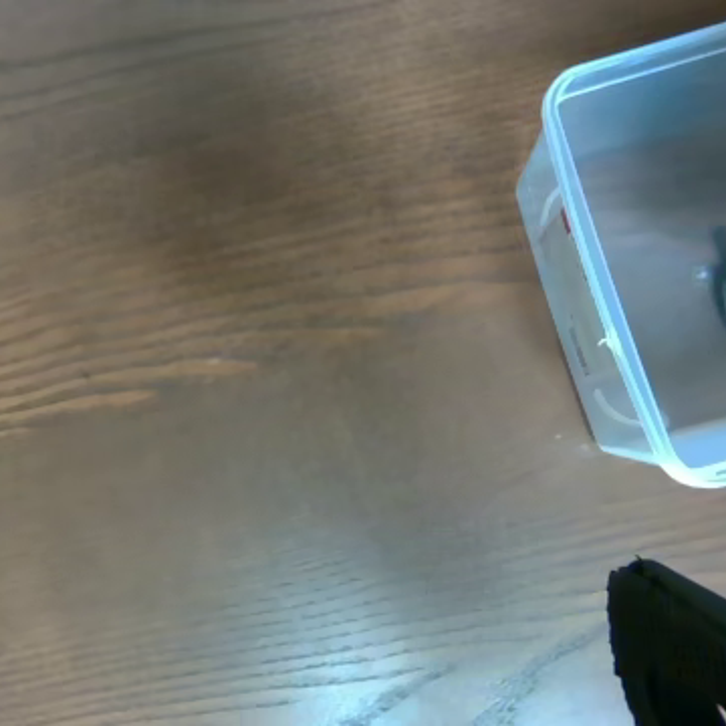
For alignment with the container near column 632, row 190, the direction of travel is right.
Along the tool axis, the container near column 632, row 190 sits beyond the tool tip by 12.1 inches.
